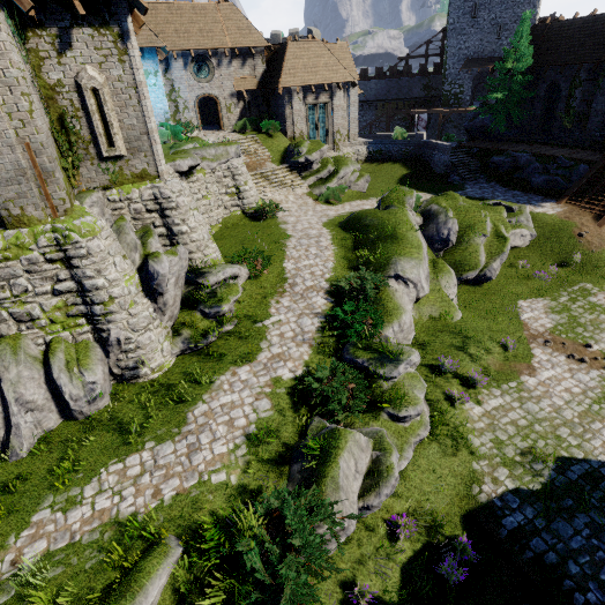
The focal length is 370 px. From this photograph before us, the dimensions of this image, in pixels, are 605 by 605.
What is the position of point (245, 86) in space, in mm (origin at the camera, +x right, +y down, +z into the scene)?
(-4738, -17971, 29295)

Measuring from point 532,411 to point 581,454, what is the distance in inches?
66.5

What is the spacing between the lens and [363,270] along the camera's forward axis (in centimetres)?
1504

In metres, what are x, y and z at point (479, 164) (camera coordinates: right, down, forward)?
(14.96, -11.73, 30.46)

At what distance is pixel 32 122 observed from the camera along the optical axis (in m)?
9.10

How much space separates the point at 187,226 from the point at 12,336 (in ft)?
21.4

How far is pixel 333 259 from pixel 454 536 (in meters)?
11.0

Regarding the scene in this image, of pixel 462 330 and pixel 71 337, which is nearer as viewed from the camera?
pixel 71 337

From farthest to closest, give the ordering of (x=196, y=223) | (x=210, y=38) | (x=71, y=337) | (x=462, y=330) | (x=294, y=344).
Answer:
1. (x=210, y=38)
2. (x=462, y=330)
3. (x=196, y=223)
4. (x=294, y=344)
5. (x=71, y=337)

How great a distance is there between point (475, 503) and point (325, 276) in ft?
30.9

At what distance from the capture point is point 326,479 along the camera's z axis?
877 cm

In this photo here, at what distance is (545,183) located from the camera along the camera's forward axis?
2539cm

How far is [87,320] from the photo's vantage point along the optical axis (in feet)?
36.4

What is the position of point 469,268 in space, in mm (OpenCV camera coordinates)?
(8581, -1815, 18963)

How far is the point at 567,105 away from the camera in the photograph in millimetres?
29267

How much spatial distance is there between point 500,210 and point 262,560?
876 inches

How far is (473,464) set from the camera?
36.4 ft

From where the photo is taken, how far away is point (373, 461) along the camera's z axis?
9.63 m

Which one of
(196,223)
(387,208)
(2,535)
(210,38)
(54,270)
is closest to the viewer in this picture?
(2,535)

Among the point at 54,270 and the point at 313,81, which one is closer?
the point at 54,270

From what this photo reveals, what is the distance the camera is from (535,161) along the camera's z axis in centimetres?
2689

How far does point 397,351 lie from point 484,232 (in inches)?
480
